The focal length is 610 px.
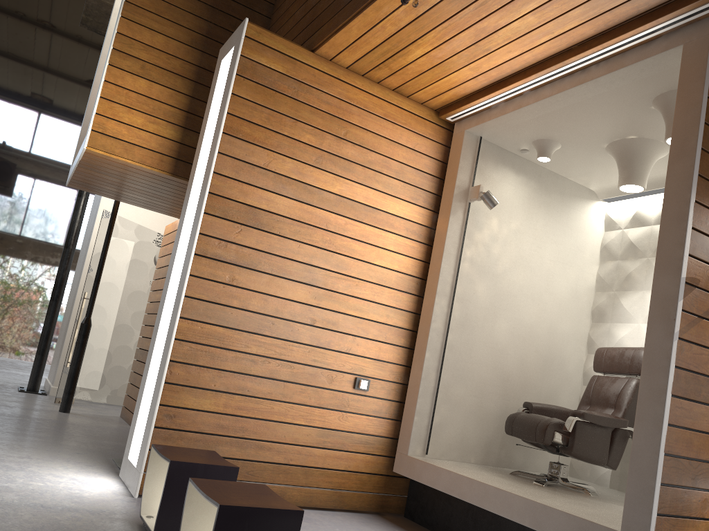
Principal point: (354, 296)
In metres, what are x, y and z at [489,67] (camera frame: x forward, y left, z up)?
(3.99, -0.88, 1.49)

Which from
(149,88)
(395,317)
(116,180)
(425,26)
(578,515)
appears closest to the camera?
(578,515)

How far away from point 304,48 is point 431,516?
3.35 meters

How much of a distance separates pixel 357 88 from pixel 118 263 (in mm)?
4415

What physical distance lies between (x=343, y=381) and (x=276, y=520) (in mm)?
2015

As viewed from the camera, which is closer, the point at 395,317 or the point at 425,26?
the point at 425,26

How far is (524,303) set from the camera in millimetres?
4916

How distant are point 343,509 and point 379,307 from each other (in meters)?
1.44

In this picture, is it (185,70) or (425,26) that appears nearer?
(425,26)

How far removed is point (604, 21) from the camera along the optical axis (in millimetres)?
3322

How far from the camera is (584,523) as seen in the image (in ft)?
9.84

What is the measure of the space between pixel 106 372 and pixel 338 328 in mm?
4485

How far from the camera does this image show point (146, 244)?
7.93 m

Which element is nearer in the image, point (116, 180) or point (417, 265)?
point (417, 265)

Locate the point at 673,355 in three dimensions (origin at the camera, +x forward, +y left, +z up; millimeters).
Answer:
(2822, -1467, -275)

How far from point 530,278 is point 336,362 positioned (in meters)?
1.79

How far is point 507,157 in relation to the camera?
486 centimetres

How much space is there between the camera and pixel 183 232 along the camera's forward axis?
4.13 m

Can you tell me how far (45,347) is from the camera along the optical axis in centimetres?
774

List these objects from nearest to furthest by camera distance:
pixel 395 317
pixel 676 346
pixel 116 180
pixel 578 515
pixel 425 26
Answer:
pixel 676 346 < pixel 578 515 < pixel 425 26 < pixel 395 317 < pixel 116 180

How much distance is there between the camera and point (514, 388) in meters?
4.84

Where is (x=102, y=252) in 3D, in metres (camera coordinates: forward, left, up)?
(6.69, 2.75, 0.47)

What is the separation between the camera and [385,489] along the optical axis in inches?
175
